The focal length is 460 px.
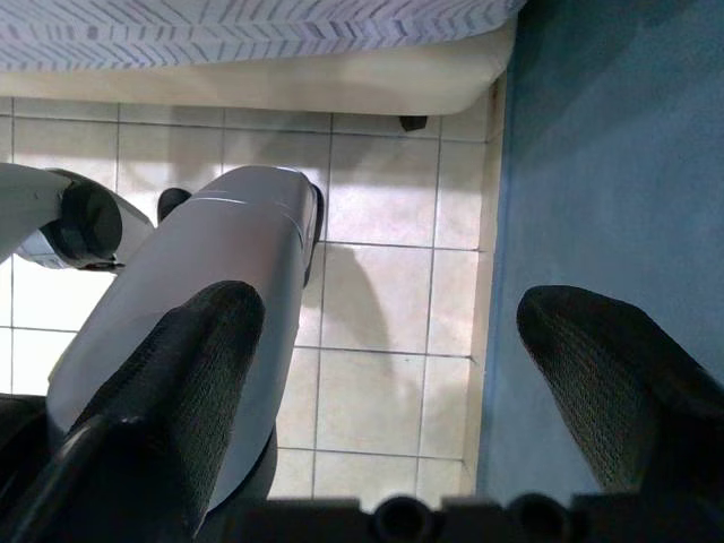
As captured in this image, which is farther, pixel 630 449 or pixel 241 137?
pixel 241 137

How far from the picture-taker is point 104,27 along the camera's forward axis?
0.427m

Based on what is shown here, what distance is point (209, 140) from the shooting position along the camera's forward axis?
70.0 centimetres

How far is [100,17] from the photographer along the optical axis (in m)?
0.414

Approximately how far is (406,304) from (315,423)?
0.251m

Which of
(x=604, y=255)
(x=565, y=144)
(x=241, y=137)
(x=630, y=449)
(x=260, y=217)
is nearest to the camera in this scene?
(x=630, y=449)

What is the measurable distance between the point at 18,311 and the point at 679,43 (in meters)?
0.915

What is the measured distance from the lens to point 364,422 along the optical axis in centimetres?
76.7

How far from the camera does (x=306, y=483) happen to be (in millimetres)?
778

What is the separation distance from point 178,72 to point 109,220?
188 mm

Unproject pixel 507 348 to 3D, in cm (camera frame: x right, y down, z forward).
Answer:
(19.8, 11.1, 63.1)

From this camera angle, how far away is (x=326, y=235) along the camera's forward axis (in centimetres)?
72.7

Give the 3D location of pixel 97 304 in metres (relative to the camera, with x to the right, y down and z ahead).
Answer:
(-0.105, 0.015, 0.182)

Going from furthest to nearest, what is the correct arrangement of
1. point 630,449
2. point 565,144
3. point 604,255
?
point 565,144 → point 604,255 → point 630,449

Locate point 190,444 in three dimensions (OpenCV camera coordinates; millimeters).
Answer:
(-25, 26, 68)

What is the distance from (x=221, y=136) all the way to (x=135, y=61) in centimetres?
21.5

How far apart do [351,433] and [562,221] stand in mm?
493

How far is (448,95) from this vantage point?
597 mm

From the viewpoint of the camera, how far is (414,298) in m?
0.743

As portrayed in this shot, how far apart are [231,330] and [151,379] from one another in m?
0.024

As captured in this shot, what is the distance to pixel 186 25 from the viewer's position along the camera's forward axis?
423mm

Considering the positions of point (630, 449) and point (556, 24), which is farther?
point (556, 24)
